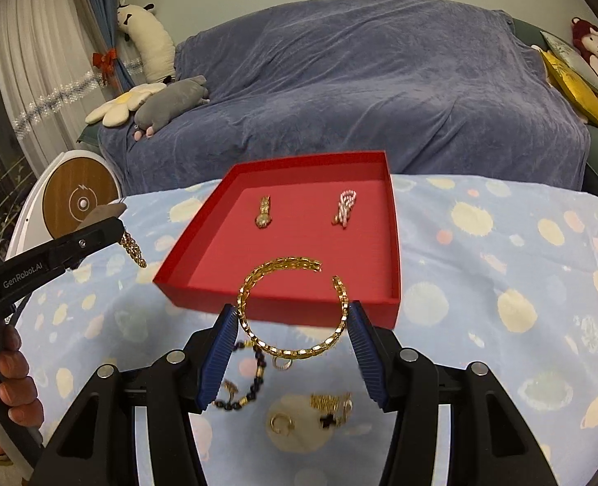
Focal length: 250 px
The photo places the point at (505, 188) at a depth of 29.6cm.
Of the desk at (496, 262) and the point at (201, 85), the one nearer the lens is the desk at (496, 262).
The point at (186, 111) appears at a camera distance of 106.8cm.
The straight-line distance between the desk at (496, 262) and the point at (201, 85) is 144.3cm.
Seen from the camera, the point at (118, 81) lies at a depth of 109.9cm.
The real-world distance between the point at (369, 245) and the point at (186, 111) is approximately 122.1cm.
